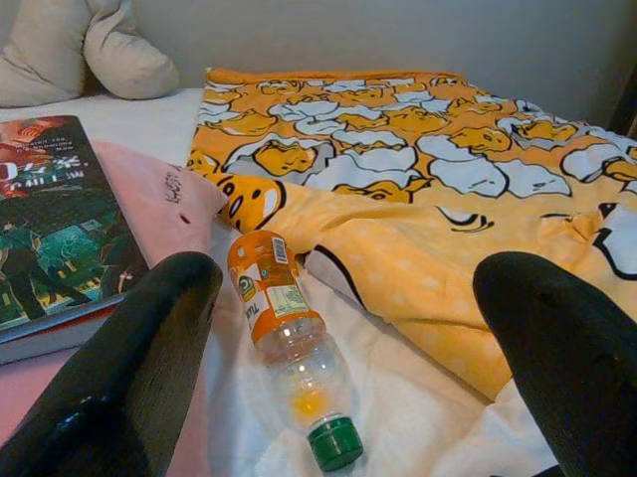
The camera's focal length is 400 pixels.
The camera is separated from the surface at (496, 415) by 21.0 centimetres.
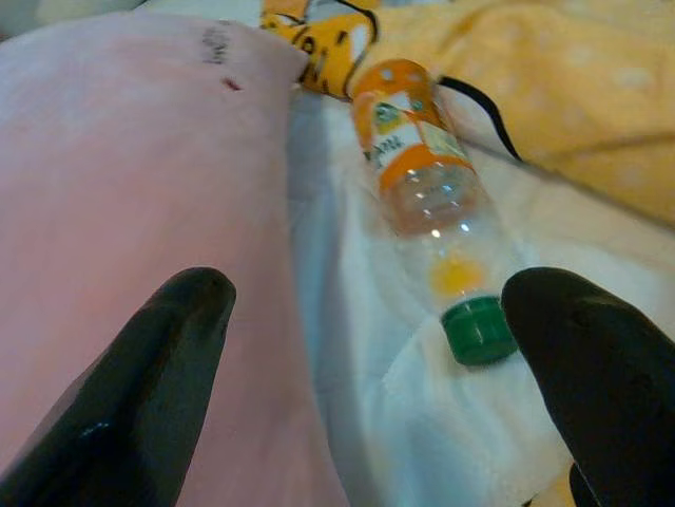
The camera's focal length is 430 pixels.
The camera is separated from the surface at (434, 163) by 21.9 centimetres.
